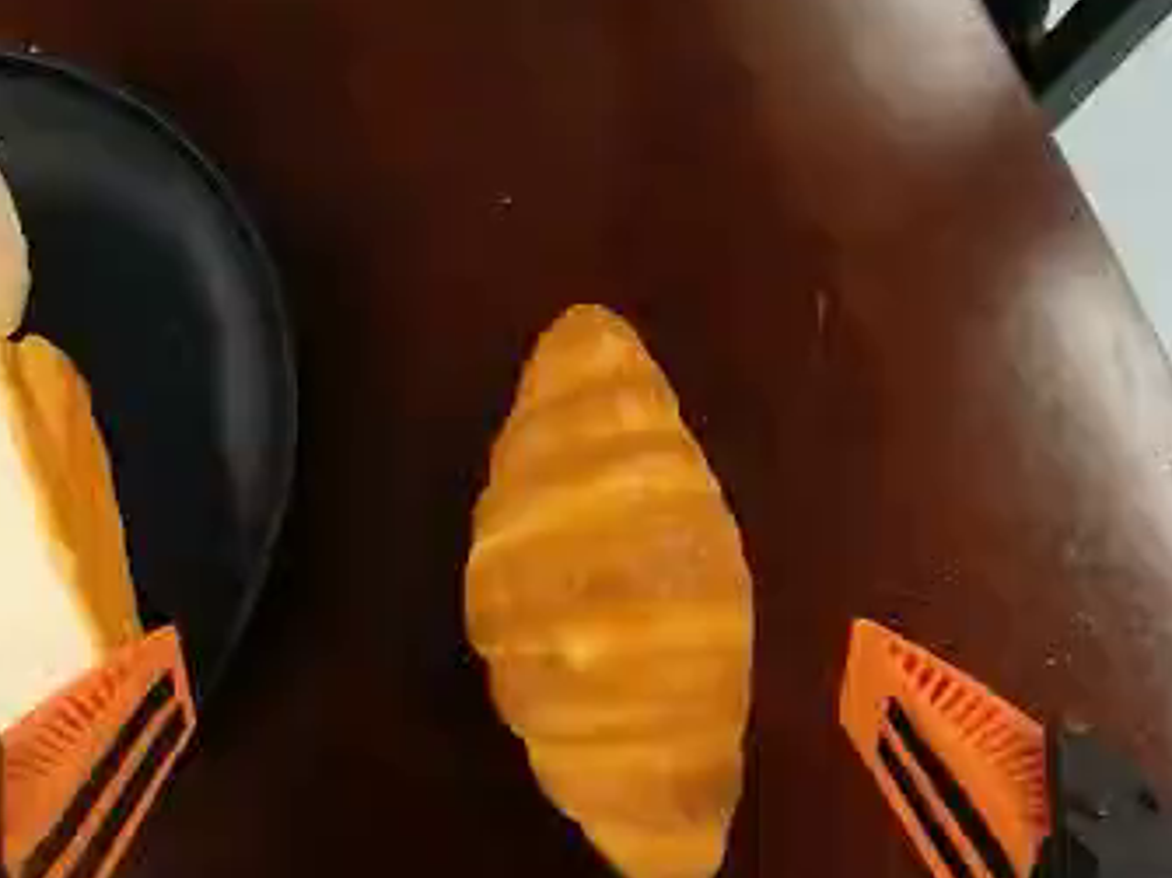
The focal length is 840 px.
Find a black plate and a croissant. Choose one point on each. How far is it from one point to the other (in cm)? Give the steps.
Black plate: at (152, 271), depth ~ 25.1 cm
Croissant: at (610, 592), depth ~ 18.3 cm
Offset across the image ~ 15.7 cm
Depth offset = 25.1 - 18.3 = 6.8 cm
Straight-line distance = sqrt(offset across the image**2 + depth offset**2) = sqrt(15.7**2 + 6.8**2) = 17.1 cm
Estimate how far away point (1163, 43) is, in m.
1.04
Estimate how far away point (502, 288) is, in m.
0.25
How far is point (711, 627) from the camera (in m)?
0.18
